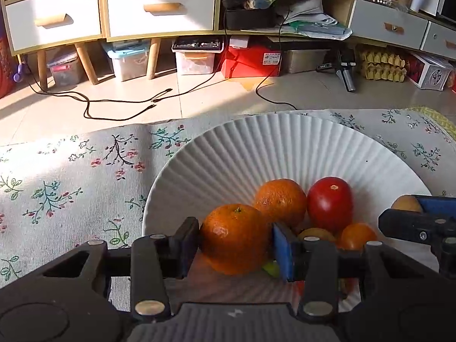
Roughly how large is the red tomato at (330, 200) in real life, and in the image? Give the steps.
Real span ~ 3.7 cm
Edges: (330, 176), (330, 231)
Span in pixels = 231 - 176 = 55 px
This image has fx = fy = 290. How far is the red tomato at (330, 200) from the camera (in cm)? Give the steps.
Depth = focal length * real span / span in pixels = 290 * 3.7 / 55 = 19.5 cm
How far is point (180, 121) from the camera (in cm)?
28.3
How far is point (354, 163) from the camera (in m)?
0.23
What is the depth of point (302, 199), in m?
0.19
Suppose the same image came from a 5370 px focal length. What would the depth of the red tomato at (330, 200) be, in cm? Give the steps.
Depth = focal length * real span / span in pixels = 5370 * 3.7 / 55 = 361.3 cm
